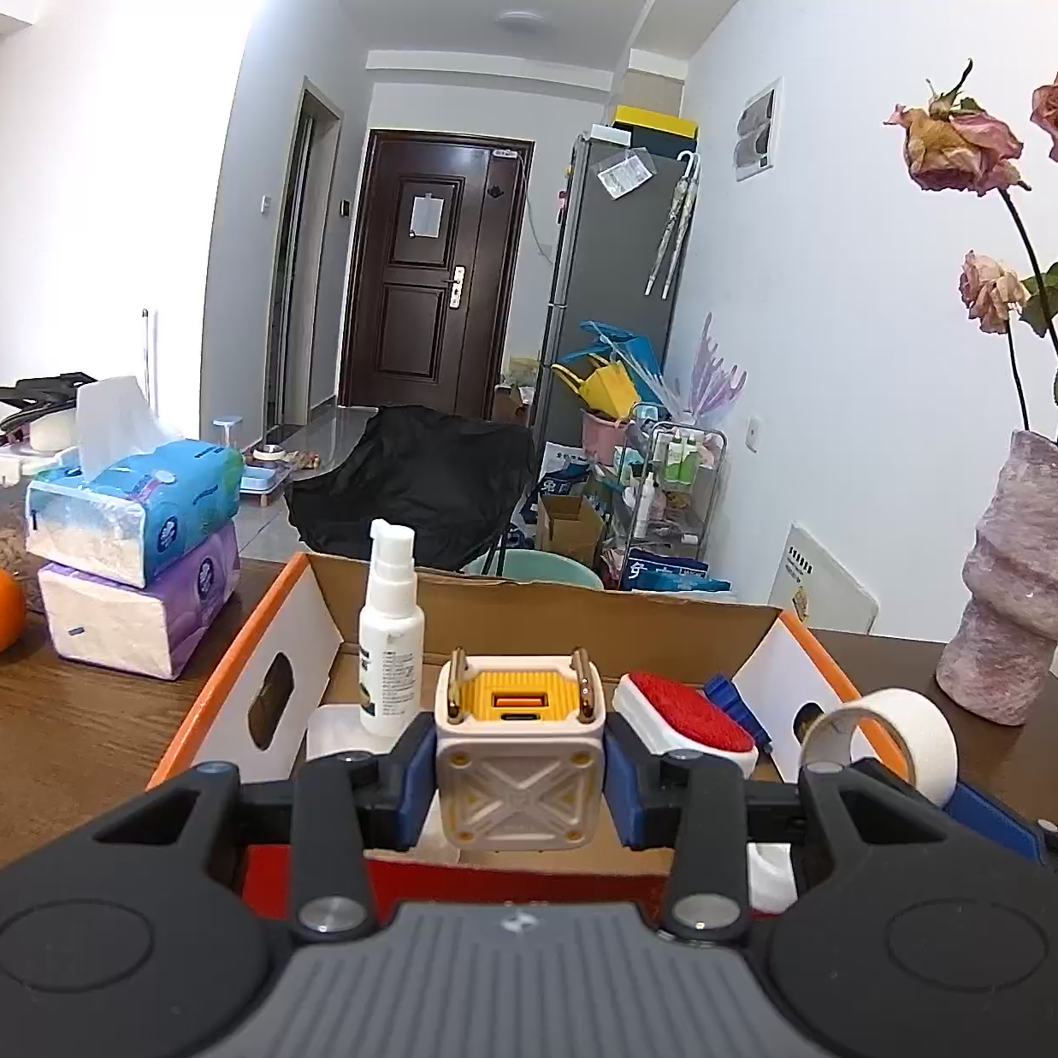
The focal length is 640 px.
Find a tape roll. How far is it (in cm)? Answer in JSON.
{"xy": [898, 740], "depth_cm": 14.6}
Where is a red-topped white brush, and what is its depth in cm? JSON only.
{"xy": [688, 723], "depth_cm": 30.3}
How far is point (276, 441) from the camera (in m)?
3.335
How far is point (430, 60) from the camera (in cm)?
330.6
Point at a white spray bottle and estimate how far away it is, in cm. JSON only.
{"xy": [391, 641], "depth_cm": 26.8}
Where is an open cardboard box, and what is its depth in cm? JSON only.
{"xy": [286, 633], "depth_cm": 34.0}
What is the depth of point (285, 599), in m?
0.345
